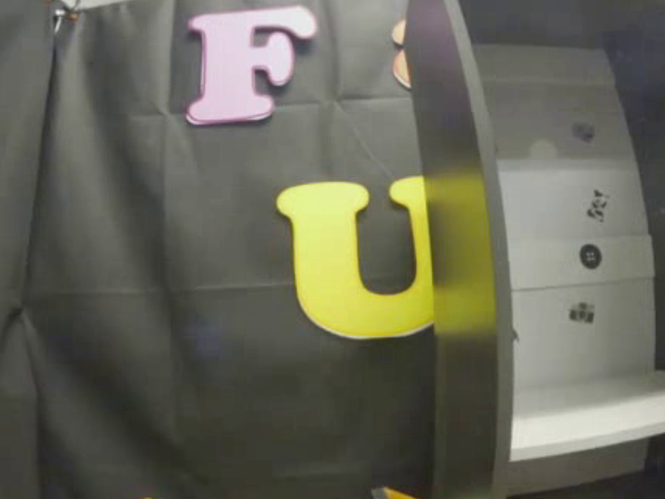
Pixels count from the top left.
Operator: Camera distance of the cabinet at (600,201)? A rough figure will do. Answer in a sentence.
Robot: Its depth is about 29 inches.
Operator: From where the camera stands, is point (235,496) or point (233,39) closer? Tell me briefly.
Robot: Point (235,496), it seems.
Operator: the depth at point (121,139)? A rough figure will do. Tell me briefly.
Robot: Somewhere near 40 inches.
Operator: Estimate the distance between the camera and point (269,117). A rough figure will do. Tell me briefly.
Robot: 40 inches.
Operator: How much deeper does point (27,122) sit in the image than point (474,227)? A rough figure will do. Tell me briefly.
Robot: Around 19 inches deeper.
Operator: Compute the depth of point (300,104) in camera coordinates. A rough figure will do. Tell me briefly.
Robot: Looks like 41 inches.
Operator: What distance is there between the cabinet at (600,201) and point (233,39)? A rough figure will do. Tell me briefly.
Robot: Approximately 36 inches.
